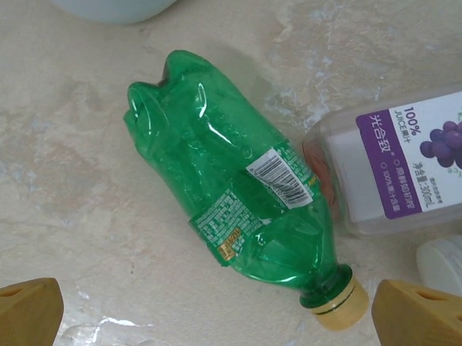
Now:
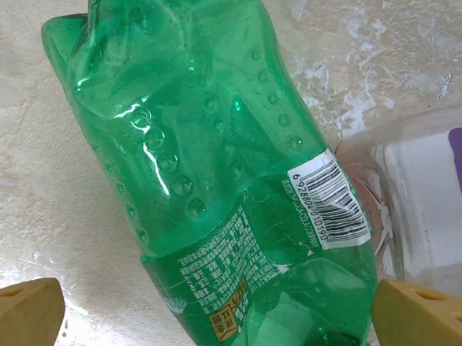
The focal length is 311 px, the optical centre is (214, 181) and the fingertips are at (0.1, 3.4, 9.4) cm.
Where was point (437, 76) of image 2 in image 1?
[370, 89]
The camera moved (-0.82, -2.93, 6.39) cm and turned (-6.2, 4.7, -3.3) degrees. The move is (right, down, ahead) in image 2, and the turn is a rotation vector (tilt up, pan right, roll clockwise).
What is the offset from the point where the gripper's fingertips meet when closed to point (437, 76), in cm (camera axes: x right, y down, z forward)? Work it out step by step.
Match in image 1: (370, 89)
Lens distortion: small
With the camera's turn undone = (370, 89) rotated by (6.2, -4.7, 3.3) degrees = (350, 64)
Disparity in x = 350 - 437 = -87 px
Pixels from centre = 350 - 214 = 136 px
Depth = (focal length * move right - pixels from centre * move ahead) / disparity = (311 * (-0.82) - 136 * 6.39) / (-87) = (-255.02 - 869.04) / (-87) = -1124.06 / (-87) = 12.9 cm
Right of the camera = (x - centre x) * depth / focal length = (437 - 214) * 12.9 / 311 = 9.2 cm
Down from the camera = (y - centre y) * depth / focal length = (76 - 181) * 12.9 / 311 = -4.4 cm
From the fingertips = (right, down, depth) - fingertips = (9.2, -4.4, 12.9) - (0.1, 3.4, 9.4) = (9.1, -7.8, 3.5) cm
Between the fingers? no
